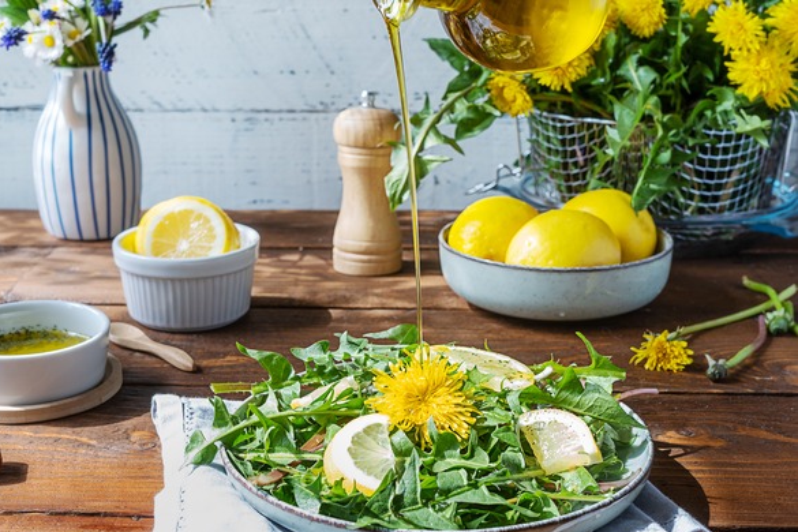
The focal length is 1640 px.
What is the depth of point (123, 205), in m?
1.386
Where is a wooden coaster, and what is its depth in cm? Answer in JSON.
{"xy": [37, 408], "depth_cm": 97.8}
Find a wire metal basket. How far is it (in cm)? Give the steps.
Pixel: (707, 175)
Edge pixels: (524, 158), (797, 194)
Size in pixels = sqrt((797 - 524)^2 + (194 - 158)^2) = 275 px
True size ≈ 21.1 cm
Distance from the camera = focal length * true size / size in pixels = 1640 * 21.1 / 275 = 125.8 cm
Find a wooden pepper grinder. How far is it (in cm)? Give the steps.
Pixel: (366, 193)
Edge pixels: (363, 92), (367, 274)
Size in pixels = sqrt((367 - 363)^2 + (274 - 92)^2) = 182 px
True size ≈ 13.8 cm
Distance from the camera = focal length * true size / size in pixels = 1640 * 13.8 / 182 = 124.4 cm
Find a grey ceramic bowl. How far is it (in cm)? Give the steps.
Pixel: (557, 284)
Edge pixels: (448, 284), (663, 287)
Size in pixels = sqrt((663 - 448)^2 + (287 - 284)^2) = 215 px
True size ≈ 14.5 cm
Distance from the camera = focal length * true size / size in pixels = 1640 * 14.5 / 215 = 110.6 cm
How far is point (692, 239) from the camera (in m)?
1.271
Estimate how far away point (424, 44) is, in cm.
166.6
